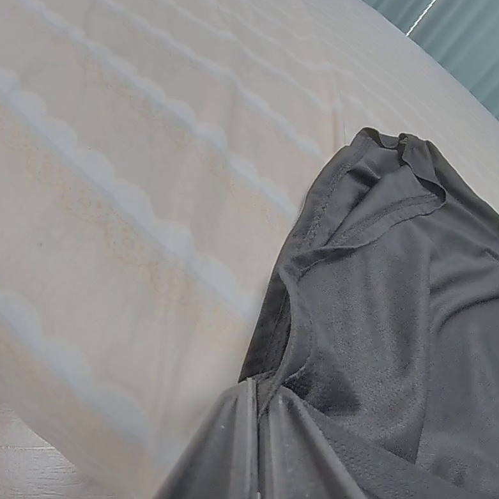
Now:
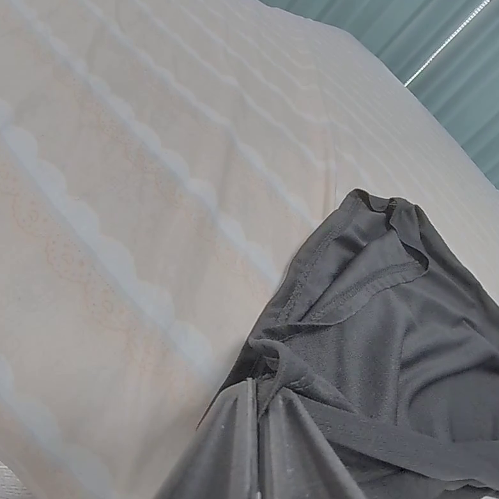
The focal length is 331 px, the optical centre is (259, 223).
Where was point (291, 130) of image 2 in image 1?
[293, 77]
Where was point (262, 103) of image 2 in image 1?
[262, 54]
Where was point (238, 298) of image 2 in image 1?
[257, 230]
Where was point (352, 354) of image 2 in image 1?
[377, 278]
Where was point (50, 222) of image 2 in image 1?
[64, 171]
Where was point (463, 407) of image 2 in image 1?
[494, 334]
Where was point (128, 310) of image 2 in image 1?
[148, 245]
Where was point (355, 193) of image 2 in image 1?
[365, 131]
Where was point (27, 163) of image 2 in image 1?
[37, 121]
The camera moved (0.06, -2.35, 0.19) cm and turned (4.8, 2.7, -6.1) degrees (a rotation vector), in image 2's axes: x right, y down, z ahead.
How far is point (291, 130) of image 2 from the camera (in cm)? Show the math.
Match in image 1: (293, 77)
Lens distortion: too large to triangulate
Estimated depth ≈ 33.7 cm
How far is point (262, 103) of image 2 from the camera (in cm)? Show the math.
Match in image 1: (262, 54)
Lens distortion: too large to triangulate
Estimated depth ≈ 33.9 cm
